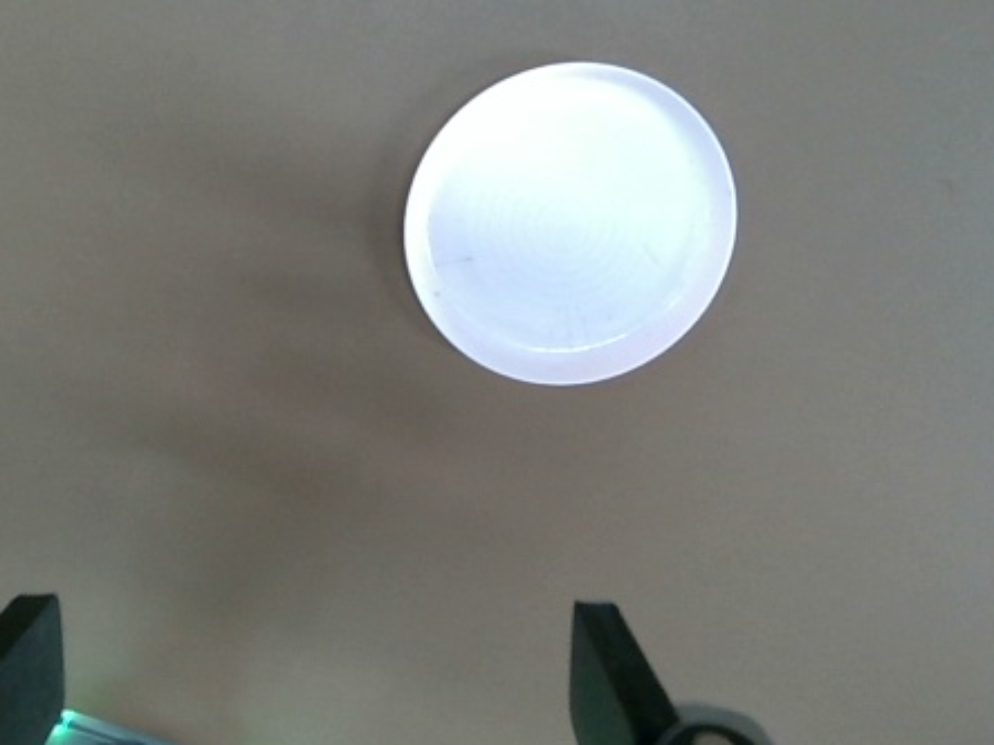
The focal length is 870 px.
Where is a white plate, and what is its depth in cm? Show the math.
Location: (573, 200)
Opposite edges: (405, 224), (734, 224)
Span in the image = 734 - 405 = 329 px
True span ≈ 18.6 cm
Depth = focal length * true span / span in the image = 870 * 18.6 / 329 = 49.2 cm
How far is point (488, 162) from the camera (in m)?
0.487
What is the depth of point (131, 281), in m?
0.520
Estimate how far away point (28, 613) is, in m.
0.140
